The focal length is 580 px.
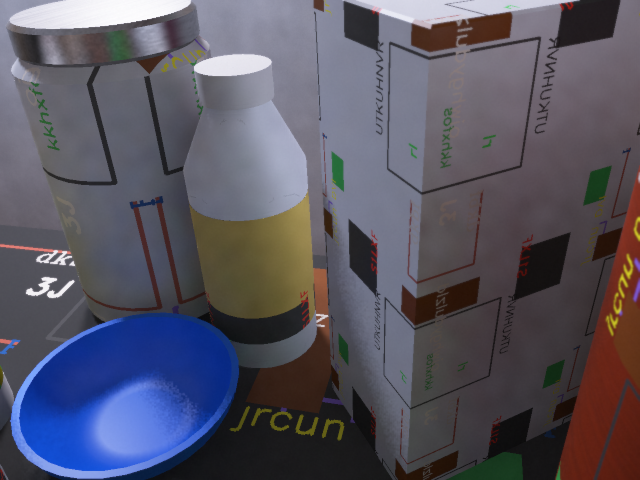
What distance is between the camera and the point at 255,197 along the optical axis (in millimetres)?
229

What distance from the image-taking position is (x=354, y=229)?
193 mm

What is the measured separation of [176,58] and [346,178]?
10.5 centimetres

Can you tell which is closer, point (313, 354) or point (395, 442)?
point (395, 442)

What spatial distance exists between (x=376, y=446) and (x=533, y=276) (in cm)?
9.4

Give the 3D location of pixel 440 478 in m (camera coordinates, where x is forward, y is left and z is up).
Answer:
(0.219, -0.045, -0.090)

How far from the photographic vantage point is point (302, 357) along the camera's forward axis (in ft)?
0.92

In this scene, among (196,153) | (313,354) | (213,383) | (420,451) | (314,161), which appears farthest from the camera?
(314,161)

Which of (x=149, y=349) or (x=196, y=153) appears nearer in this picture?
(x=196, y=153)

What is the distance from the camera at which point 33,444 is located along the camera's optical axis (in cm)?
22.0

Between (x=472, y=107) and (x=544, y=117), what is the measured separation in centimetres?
2.5

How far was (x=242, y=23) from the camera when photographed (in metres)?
0.49

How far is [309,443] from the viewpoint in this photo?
0.785 ft

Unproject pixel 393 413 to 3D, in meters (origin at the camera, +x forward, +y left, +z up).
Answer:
(0.204, -0.026, -0.061)

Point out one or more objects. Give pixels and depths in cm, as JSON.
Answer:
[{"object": "bowl", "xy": [126, 398], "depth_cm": 25.9}, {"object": "bottle", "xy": [251, 214], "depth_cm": 23.3}]

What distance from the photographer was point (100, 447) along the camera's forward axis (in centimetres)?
23.7

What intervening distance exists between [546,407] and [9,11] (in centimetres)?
55.4

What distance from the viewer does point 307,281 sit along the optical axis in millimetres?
268
